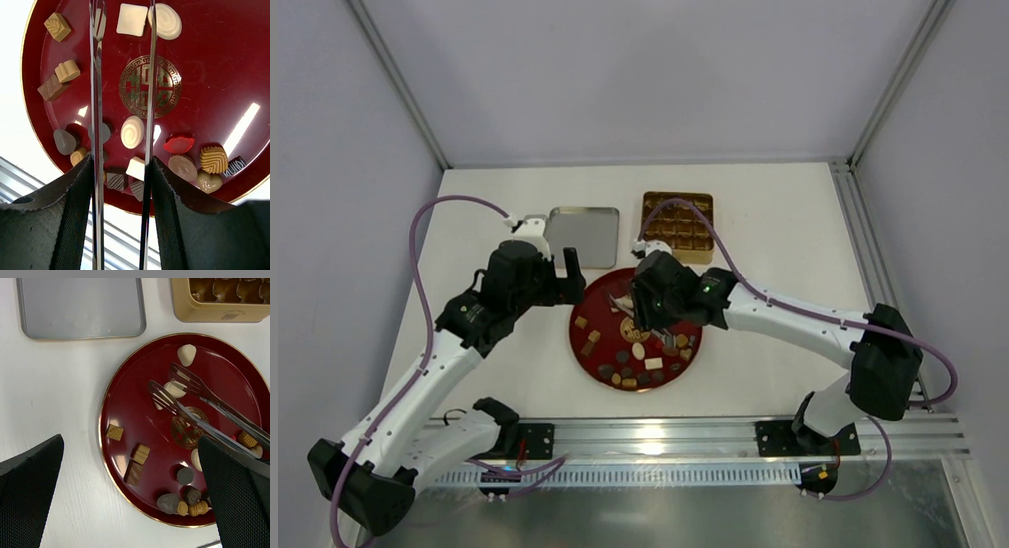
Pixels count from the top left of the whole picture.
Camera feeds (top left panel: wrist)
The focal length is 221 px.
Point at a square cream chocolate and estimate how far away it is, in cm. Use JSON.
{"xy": [131, 19], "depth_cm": 21.4}
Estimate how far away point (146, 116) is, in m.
0.253
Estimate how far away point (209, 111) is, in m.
0.235
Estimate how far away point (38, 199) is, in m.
0.075
